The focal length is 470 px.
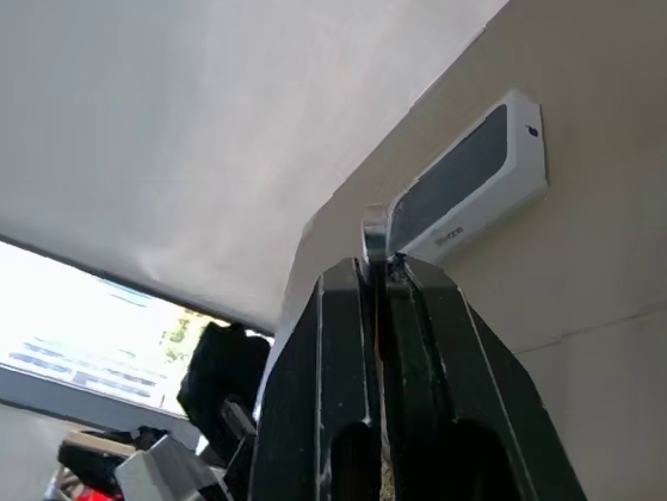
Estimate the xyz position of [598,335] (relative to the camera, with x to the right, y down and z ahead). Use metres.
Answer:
(0.143, 0.046, 0.259)

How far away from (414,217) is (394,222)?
0.039m

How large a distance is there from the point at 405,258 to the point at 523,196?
0.948 ft

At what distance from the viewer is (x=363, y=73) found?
2.739 ft

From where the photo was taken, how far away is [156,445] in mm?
216

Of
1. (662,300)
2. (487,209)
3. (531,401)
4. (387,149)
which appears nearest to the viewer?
(531,401)

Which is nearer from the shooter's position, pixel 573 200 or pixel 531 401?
pixel 531 401

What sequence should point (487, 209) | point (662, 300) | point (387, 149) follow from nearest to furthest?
point (662, 300) < point (487, 209) < point (387, 149)

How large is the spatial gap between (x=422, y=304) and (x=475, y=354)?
12 mm

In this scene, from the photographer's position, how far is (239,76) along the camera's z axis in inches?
33.58

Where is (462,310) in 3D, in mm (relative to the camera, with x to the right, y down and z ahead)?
(19, 9, 72)

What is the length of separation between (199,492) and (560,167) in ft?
1.001

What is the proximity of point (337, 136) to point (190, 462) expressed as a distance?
0.801 meters

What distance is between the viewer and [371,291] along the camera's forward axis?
81 millimetres

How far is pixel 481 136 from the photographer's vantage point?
378 millimetres

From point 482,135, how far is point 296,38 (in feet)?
1.721

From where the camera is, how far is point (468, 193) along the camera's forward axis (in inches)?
14.20

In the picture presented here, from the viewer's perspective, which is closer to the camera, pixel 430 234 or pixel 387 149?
pixel 430 234

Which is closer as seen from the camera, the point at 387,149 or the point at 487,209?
the point at 487,209

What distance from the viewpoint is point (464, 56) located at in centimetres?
57.6

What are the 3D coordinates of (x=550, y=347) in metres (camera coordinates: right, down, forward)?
(0.129, 0.058, 0.285)

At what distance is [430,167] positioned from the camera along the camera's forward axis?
44.4 centimetres

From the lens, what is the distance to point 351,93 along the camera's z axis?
0.868 meters
